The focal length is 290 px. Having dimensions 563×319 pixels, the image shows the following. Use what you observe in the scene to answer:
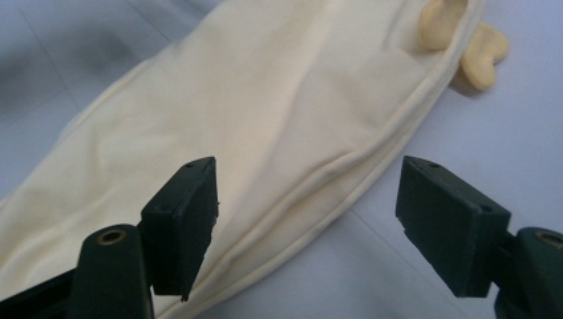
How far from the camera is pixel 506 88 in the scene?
16.9 centimetres

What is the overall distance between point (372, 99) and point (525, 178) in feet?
0.280

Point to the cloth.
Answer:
[266,113]

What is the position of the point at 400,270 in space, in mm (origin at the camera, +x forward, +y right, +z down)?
(134, 56, 52)

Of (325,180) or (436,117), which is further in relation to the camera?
(436,117)

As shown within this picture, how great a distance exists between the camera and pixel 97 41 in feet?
0.880

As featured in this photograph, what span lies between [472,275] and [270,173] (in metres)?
0.096

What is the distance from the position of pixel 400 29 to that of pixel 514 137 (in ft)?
0.277

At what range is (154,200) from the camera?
70mm

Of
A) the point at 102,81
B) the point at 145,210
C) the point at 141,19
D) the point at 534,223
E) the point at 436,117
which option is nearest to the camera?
the point at 145,210

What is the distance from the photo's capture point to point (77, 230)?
0.157 meters

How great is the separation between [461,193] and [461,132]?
0.355 ft

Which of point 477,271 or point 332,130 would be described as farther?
point 332,130

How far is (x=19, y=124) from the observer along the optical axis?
23.2 centimetres

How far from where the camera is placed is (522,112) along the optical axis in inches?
6.29

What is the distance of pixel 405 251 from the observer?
0.137 metres

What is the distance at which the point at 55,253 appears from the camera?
15.0 centimetres

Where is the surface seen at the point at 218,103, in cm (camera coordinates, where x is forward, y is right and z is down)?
(17.5, -3.8, -3.4)
